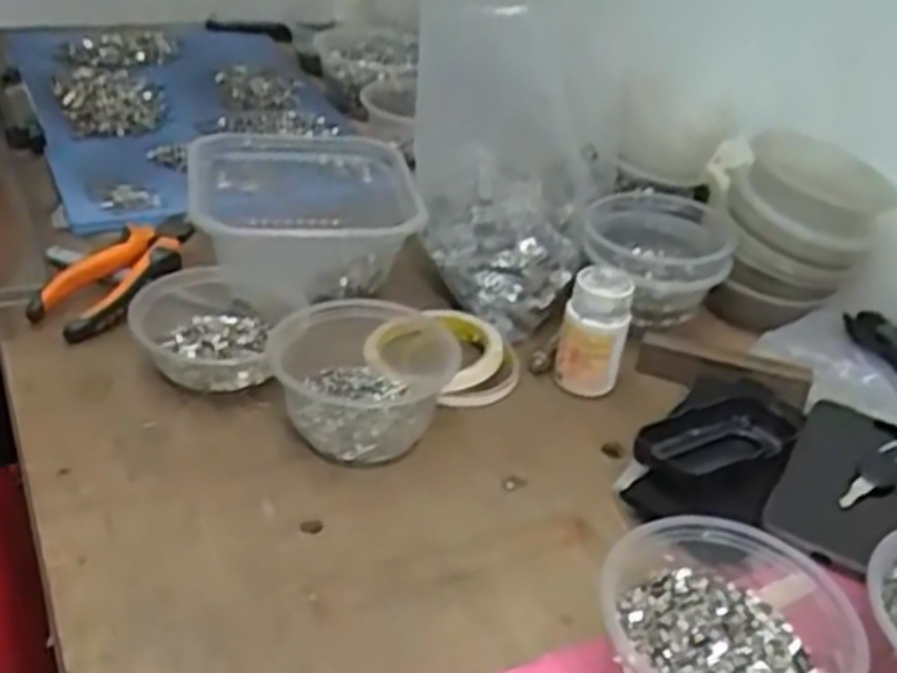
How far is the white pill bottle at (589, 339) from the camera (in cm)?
66.1
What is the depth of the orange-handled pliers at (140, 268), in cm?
69.3
